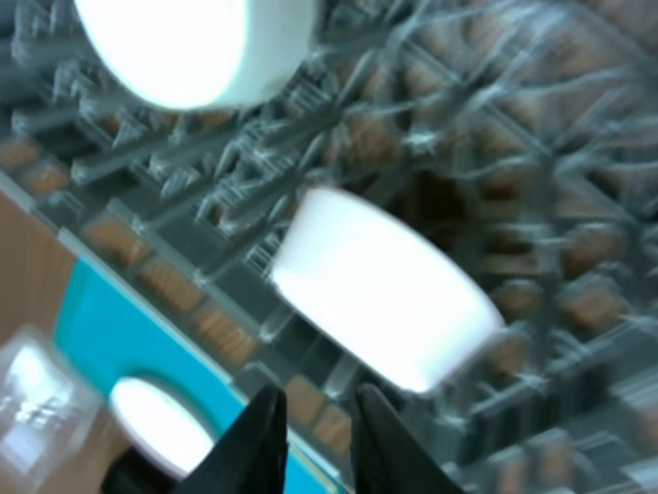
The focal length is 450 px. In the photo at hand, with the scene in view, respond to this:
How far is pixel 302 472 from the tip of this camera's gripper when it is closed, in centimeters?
48.3

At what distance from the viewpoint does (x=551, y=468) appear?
0.768 ft

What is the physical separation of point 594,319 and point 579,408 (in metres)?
0.052

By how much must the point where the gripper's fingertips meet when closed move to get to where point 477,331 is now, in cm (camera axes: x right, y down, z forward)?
(7.0, 0.4, 10.9)

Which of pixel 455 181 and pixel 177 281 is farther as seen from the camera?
pixel 177 281

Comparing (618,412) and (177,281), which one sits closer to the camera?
(618,412)

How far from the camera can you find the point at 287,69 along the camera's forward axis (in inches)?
8.31

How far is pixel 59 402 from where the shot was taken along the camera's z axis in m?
0.747

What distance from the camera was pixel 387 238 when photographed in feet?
0.623

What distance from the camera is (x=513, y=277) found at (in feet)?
0.879

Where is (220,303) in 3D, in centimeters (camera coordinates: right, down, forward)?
(-8.1, 4.2, 33.0)

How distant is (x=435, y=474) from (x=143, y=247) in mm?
306

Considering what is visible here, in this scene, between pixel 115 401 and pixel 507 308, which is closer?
pixel 507 308

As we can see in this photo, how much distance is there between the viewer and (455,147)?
24.4cm

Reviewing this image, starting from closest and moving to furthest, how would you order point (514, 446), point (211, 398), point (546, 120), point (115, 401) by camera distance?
1. point (546, 120)
2. point (514, 446)
3. point (211, 398)
4. point (115, 401)

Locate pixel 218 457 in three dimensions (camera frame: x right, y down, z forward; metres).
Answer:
(-0.016, 0.030, 0.063)

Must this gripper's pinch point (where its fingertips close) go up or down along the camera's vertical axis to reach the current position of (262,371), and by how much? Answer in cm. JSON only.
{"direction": "down", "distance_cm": 5.4}

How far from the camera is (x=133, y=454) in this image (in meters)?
0.750

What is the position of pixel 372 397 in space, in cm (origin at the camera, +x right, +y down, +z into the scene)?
(0.8, 2.9, 8.6)

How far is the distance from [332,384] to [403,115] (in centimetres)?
16.2

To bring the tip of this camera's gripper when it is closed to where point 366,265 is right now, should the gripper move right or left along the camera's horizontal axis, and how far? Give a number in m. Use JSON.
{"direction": "right", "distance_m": 0.020}

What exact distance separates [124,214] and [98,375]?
17.45 inches

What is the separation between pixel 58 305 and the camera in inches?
24.26

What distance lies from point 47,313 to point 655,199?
2.398 ft

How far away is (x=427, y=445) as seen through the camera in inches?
13.25

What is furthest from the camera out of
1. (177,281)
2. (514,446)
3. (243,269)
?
(243,269)

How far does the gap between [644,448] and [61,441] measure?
39.31 inches
